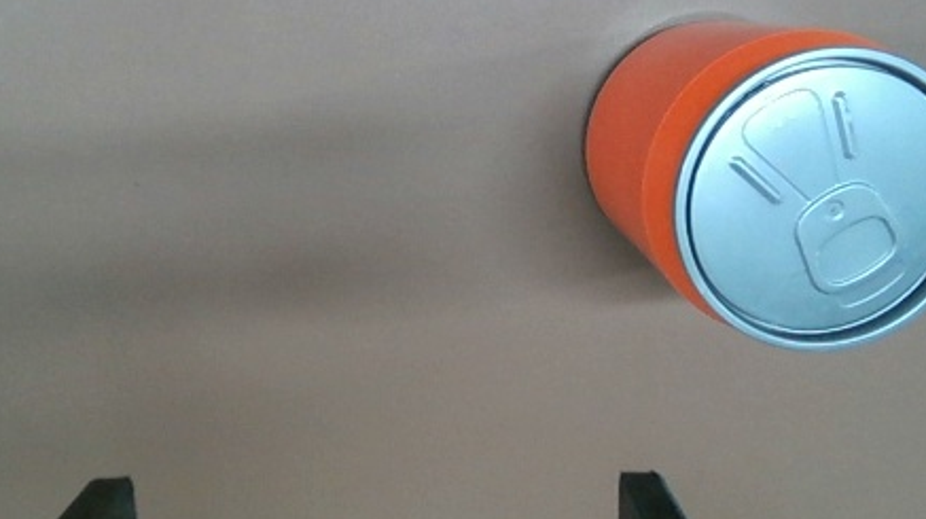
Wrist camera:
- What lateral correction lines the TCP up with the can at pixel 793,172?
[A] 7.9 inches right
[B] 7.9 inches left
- A
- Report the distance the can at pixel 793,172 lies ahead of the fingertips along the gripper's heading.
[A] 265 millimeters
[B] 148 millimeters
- A
